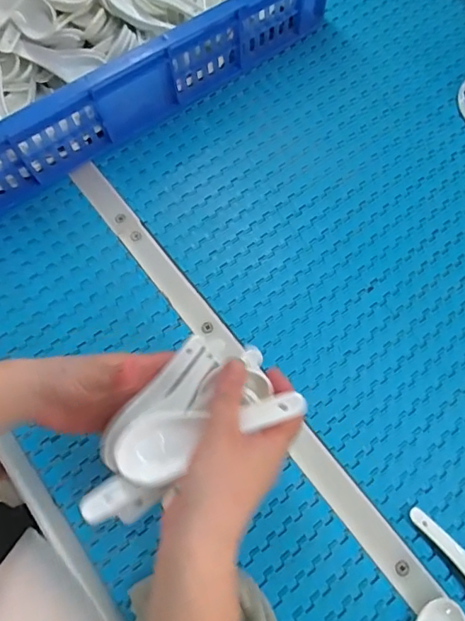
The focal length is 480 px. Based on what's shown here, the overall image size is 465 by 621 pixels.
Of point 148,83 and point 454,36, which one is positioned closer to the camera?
point 148,83

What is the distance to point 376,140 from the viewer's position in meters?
0.568

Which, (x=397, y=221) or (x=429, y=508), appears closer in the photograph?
(x=429, y=508)

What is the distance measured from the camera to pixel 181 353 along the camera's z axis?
419mm

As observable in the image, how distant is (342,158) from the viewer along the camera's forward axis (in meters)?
0.563

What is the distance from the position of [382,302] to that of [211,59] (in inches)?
14.15

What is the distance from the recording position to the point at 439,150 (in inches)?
21.98

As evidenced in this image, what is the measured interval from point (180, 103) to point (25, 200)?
217 millimetres

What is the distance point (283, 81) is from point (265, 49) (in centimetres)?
5.1

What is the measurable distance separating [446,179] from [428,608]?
432mm

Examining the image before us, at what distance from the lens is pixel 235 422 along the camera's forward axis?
32.2 cm

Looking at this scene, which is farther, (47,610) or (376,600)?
(376,600)

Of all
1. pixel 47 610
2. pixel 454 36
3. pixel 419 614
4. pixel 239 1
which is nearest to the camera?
pixel 47 610

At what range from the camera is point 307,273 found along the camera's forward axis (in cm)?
51.6

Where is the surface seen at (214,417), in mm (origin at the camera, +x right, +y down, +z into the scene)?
(-11, 70, 323)

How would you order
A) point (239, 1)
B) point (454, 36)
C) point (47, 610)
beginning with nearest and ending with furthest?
point (47, 610)
point (239, 1)
point (454, 36)

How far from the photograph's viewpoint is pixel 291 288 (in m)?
0.511

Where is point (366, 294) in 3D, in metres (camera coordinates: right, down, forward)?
(0.142, -0.017, 0.504)

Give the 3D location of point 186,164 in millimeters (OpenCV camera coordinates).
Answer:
(-53, -174, 572)

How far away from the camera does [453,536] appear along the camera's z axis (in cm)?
42.3

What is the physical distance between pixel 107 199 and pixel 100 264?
8.0 centimetres

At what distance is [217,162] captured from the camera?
57.1cm

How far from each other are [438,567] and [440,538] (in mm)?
24
